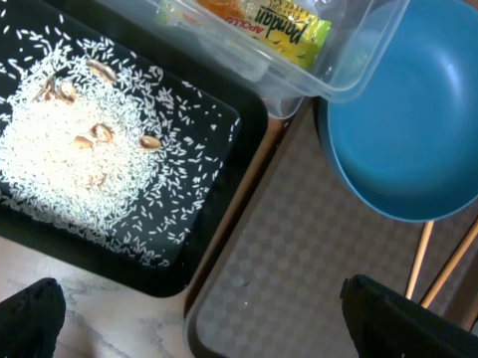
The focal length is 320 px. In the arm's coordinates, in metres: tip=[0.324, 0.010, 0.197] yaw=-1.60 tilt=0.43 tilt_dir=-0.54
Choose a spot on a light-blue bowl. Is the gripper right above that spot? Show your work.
Light-blue bowl: pixel (415, 139)
Going straight down, the gripper lands at: (150, 198)
Offset right in the image ≈ 0.277 m
Offset up in the image ≈ 0.058 m
Image right, in the arm's axes = (cos(yaw), sin(yaw)) = (cos(-1.60), sin(-1.60)) = (-0.029, -1.000)
Image up, in the arm's axes = (-sin(yaw), cos(yaw)) = (1.000, -0.029)
Move = offset right * image right + offset up * image up = 0.277 * (-0.029, -1.000) + 0.058 * (1.000, -0.029) = (0.050, -0.279) m
New position = tip + move = (0.324, 0.010) + (0.050, -0.279) = (0.374, -0.269) m
Length of the move = sqrt(0.050^2 + (-0.279)^2) = 0.283 m
Lined up (within 0.02 m)? 0.283 >= 0.02, so no
